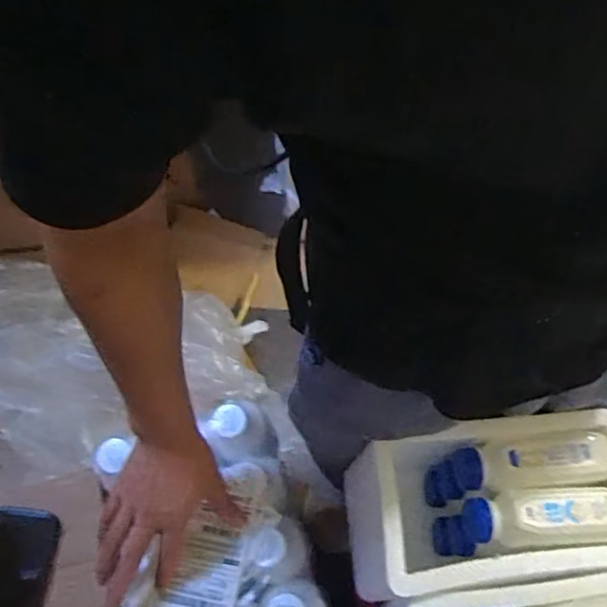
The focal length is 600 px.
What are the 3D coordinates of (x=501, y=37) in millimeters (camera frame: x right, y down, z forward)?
(110, -148, 335)

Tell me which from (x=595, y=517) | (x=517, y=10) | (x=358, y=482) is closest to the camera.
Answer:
(x=517, y=10)

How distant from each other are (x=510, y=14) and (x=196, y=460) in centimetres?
42.2

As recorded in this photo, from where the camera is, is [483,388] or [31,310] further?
[31,310]

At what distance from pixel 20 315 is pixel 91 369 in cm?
16.2

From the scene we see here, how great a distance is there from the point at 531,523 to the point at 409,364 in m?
0.225

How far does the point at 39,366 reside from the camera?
3.558ft

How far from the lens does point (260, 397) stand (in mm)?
1119

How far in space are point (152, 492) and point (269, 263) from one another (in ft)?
3.071

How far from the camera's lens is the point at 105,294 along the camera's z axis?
1.240 ft

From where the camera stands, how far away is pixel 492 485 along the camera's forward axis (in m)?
0.553

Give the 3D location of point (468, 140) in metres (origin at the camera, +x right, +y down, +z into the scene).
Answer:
(0.100, -0.099, 0.364)

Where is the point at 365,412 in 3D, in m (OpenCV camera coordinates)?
(0.053, 0.094, 0.510)

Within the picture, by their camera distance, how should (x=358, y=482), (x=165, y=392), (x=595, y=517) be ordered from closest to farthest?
(x=165, y=392)
(x=595, y=517)
(x=358, y=482)

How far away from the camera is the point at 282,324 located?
1.388m

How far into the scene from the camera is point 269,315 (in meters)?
1.401

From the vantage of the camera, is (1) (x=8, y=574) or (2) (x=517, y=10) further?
(1) (x=8, y=574)

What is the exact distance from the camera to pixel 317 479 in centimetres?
105.8

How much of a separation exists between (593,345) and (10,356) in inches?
37.72

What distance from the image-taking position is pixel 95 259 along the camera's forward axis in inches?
14.40

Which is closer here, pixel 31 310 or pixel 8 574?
pixel 8 574

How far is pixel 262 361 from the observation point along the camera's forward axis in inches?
53.51

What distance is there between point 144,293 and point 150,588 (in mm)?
329
